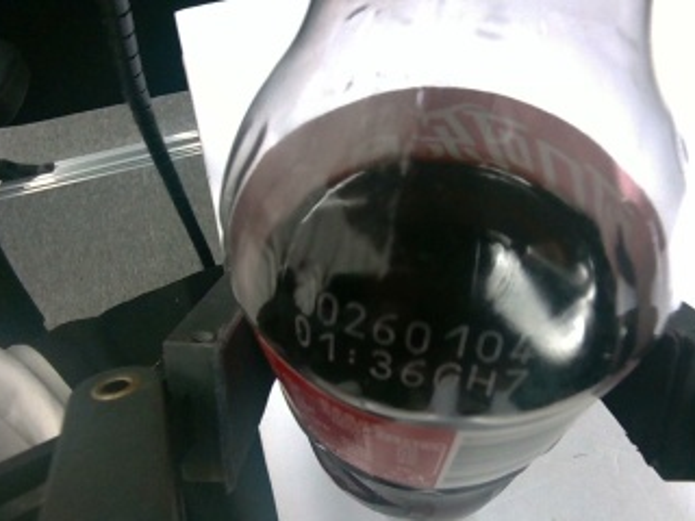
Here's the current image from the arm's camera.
Question: At which pixel can you see a dark bottle, and how far away, in m?
Answer: (446, 294), 0.058 metres

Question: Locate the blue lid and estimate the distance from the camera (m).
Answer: blue lid not found

